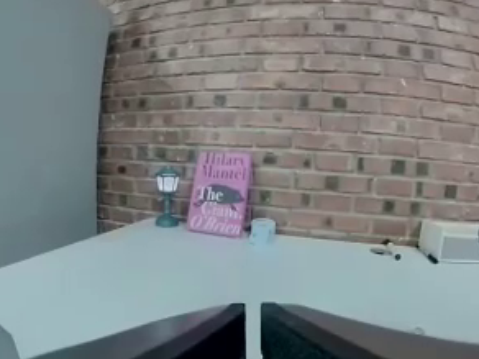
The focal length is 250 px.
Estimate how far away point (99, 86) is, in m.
0.746
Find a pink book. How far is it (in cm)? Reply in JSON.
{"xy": [222, 174], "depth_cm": 71.2}
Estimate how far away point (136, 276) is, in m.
0.417
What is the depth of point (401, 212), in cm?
66.5
